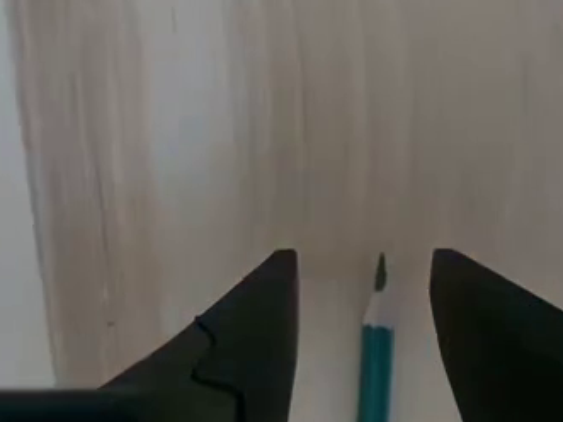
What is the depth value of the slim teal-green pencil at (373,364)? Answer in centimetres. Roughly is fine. It's roughly 15 centimetres from the lens.
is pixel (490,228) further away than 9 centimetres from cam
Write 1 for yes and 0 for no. 1
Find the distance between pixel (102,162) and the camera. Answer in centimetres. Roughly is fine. About 14 centimetres.
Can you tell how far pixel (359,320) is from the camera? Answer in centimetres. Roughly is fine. About 15 centimetres.
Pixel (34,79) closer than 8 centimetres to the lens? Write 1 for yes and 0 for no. 0
